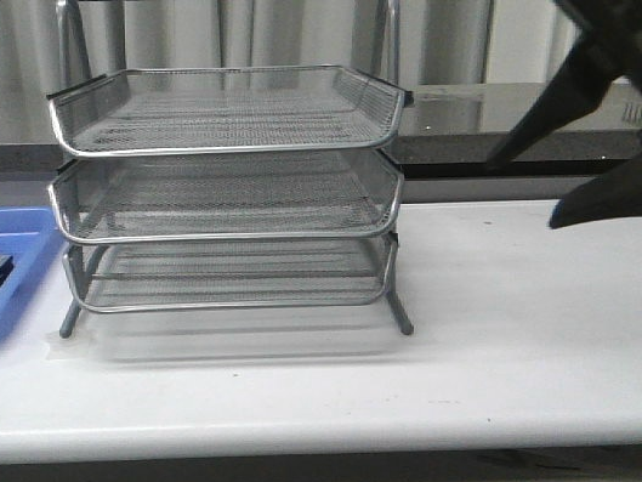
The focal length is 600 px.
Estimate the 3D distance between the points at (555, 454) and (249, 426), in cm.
36.3
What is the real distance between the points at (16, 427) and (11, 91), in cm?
122.1
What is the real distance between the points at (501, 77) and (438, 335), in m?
1.083
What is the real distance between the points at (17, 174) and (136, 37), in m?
0.664
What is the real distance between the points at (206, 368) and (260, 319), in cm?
9.1
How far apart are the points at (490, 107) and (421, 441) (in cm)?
120.2
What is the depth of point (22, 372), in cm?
45.8
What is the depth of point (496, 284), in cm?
58.8
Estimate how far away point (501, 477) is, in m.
0.575
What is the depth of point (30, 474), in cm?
59.4
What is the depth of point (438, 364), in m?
0.455
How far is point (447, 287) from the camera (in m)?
0.586
